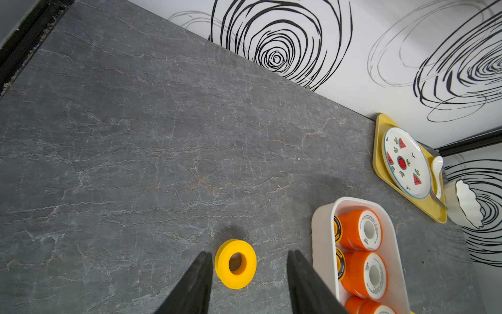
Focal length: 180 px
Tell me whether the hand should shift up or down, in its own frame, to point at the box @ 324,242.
Down.

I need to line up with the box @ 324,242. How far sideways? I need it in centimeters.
12.7 cm right.

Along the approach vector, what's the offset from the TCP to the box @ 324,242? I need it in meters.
0.142 m.

